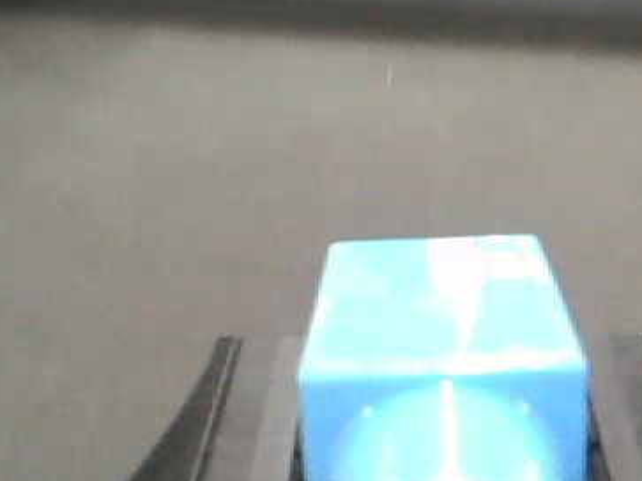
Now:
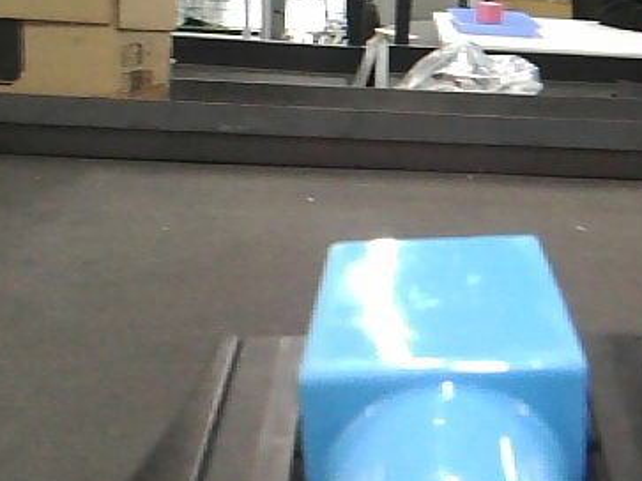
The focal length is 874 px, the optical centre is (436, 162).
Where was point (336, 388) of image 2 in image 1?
moved
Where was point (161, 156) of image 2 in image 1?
[224, 21]
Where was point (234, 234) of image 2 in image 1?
[306, 119]
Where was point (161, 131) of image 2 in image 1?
out of view
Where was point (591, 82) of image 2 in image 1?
out of view
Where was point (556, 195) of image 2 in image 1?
out of view
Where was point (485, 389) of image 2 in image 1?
moved
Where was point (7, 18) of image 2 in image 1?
out of view
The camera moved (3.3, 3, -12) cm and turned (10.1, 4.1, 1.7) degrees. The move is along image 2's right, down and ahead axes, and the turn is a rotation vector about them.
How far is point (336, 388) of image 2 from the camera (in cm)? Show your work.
Match in image 1: it moved, so can't triangulate
Depth by eye ≈ 8.7 cm
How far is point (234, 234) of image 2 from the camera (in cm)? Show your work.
Match in image 1: (306, 119)
Lens distortion: small
With the camera's turn undone = (306, 119) rotated by (-10.1, -4.1, -1.7) degrees = (241, 279)
Disparity in y = 279 - 234 = 45 px
Pixels from centre = 279 - 162 = 117 px
Depth = (focal length * move down - pixels from centre * move ahead) / disparity = (874 * 3 - 117 * (-12)) / 45 = (2622 - (-1404)) / 45 = 4026 / 45 = 89.5 cm
